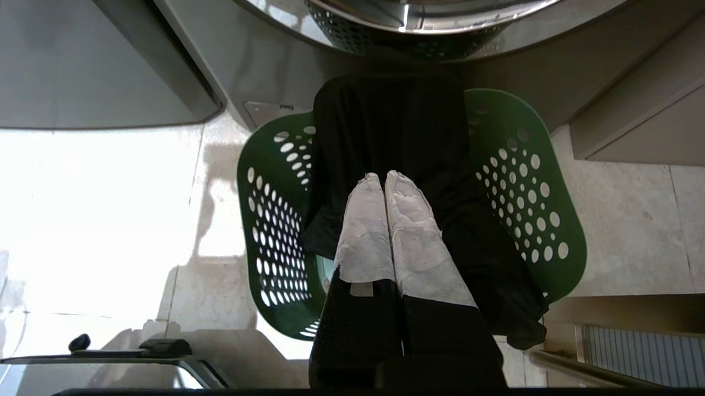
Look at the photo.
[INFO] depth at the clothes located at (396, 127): 17.2 inches.
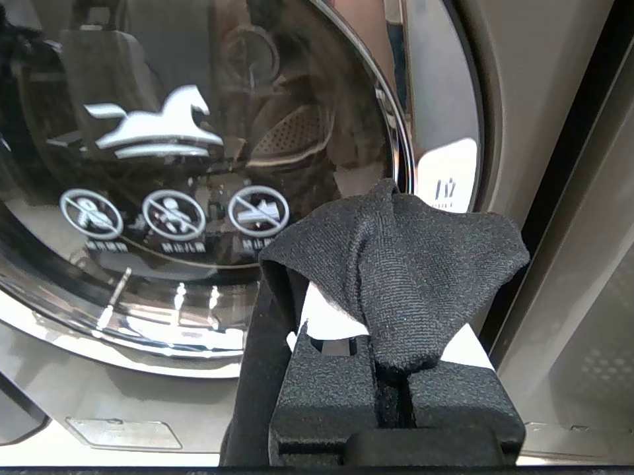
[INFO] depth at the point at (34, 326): 18.8 inches.
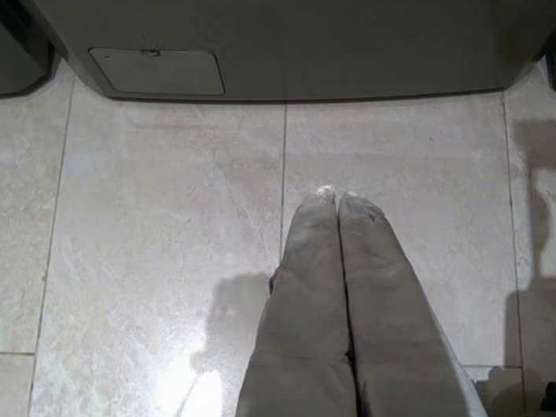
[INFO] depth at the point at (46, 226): 29.3 inches.
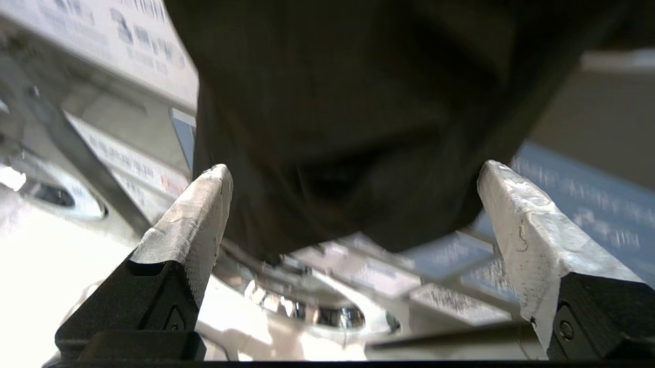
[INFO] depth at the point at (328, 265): 16.9 inches.
